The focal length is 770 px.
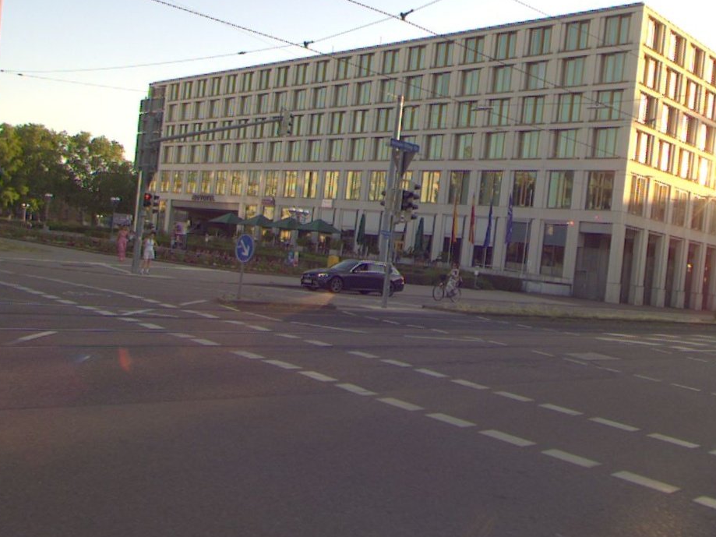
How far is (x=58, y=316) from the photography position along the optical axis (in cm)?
1253

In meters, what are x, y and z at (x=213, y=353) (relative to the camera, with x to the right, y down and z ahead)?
(-1.81, 1.04, 10.06)

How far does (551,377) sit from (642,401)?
5.11 ft

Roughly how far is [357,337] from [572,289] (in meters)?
50.5

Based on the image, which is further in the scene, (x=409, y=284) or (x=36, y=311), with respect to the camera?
(x=409, y=284)

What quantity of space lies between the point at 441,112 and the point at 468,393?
6747 cm

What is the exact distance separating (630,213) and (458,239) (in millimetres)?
16853

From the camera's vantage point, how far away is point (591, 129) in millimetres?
60860

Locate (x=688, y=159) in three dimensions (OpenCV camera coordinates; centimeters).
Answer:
(2937, -933, 6548)

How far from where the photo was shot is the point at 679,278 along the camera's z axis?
65642 millimetres

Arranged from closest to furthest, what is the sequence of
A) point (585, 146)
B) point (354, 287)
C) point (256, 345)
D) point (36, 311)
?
point (256, 345)
point (36, 311)
point (354, 287)
point (585, 146)

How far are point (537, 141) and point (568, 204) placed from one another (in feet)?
20.3

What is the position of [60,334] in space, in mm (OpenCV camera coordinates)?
(-3818, 823, 10465)

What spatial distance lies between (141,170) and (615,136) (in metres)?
40.0

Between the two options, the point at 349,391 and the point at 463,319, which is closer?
the point at 349,391

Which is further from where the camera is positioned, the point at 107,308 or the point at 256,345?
the point at 107,308

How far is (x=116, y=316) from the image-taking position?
43.1 feet

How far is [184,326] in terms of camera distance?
12578mm

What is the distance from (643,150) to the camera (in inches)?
2394

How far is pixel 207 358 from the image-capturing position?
9686 mm

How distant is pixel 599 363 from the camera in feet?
46.1

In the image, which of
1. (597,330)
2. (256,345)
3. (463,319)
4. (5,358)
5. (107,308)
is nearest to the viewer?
(5,358)

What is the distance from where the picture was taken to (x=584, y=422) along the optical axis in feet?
27.1
